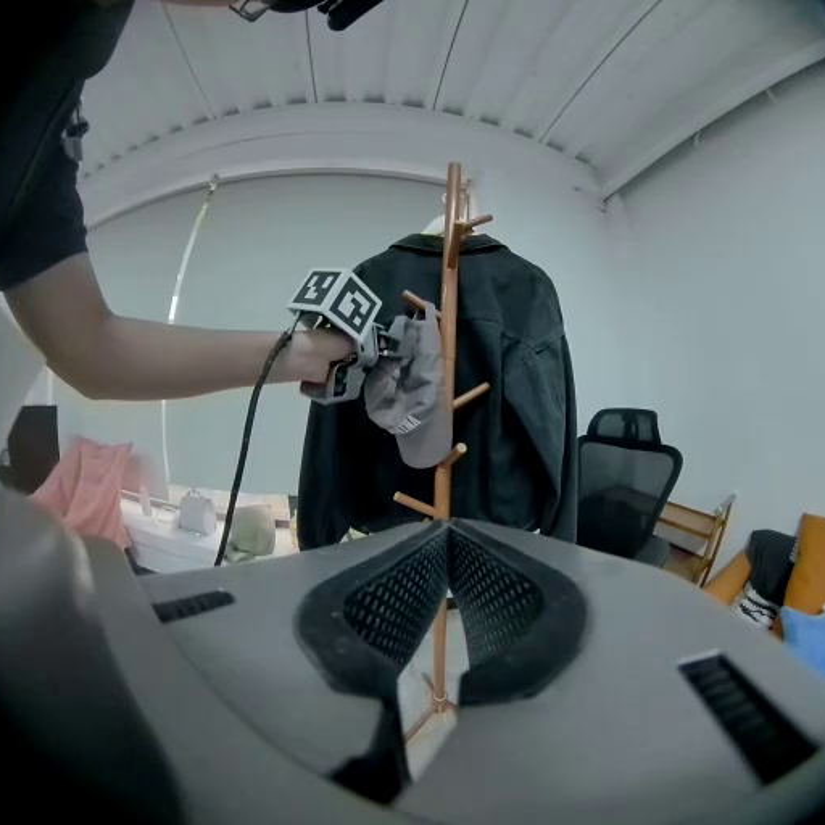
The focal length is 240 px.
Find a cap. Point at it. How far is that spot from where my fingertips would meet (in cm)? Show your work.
Where the fingertips would meet: at (434, 522), depth ≈ 10.7 cm
Cap: at (405, 382), depth ≈ 38.7 cm
Ahead = object depth − fingertip depth = 38.7 − 10.7 = 28.0 cm
Right of the fingertips ≈ -6.4 cm
Down from the fingertips ≈ -9.4 cm
Total distance = √(ahead² + right² + down²) = √(28.0² + (-6.4)² + (-9.4)²) = 30.2 cm
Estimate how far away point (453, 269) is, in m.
0.45
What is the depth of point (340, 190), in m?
1.14
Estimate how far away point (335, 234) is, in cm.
116.8
